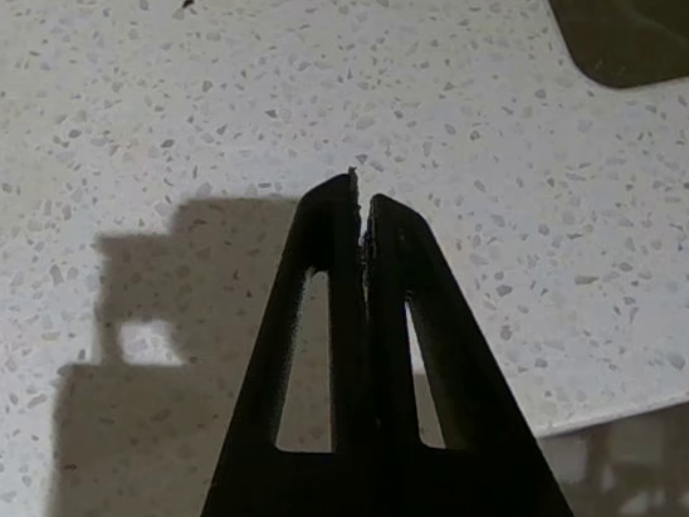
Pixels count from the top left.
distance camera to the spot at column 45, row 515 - 225 mm
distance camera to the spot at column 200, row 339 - 243 mm
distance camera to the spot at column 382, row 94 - 272 mm
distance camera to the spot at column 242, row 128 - 264 mm
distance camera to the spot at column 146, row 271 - 247 mm
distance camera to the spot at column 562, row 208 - 265 mm
